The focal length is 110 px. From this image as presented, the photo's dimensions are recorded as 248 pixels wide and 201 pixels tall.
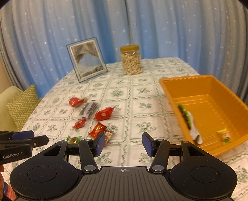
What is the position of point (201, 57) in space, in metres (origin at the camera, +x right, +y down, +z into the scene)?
(0.640, -0.406, 0.737)

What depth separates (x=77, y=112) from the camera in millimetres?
377

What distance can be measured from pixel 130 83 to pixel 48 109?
375 mm

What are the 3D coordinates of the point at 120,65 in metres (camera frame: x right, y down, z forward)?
(-0.018, -0.262, 0.701)

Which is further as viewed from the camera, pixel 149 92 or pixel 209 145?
pixel 149 92

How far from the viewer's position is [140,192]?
0.132 ft

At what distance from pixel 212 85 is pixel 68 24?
962 millimetres

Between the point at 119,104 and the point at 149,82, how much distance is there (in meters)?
0.170

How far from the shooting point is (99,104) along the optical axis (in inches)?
15.45

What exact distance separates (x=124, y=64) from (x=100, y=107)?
0.885 feet

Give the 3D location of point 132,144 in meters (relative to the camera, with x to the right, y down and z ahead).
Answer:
(0.019, 0.083, 0.247)

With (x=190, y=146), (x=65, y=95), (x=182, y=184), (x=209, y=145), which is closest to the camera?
(x=182, y=184)

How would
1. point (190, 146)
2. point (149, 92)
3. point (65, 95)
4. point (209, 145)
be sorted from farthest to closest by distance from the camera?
1. point (65, 95)
2. point (149, 92)
3. point (209, 145)
4. point (190, 146)

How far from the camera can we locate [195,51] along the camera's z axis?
728 mm

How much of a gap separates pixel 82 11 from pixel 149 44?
0.560 meters

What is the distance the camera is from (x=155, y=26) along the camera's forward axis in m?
0.648

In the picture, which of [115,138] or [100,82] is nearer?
[115,138]

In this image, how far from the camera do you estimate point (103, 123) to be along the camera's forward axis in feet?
1.035

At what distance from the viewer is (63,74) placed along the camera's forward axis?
922 mm

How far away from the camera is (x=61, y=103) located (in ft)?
1.484

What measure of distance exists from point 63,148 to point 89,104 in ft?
0.983

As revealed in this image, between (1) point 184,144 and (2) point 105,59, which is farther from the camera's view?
(2) point 105,59

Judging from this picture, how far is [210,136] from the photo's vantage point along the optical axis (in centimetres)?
21.1
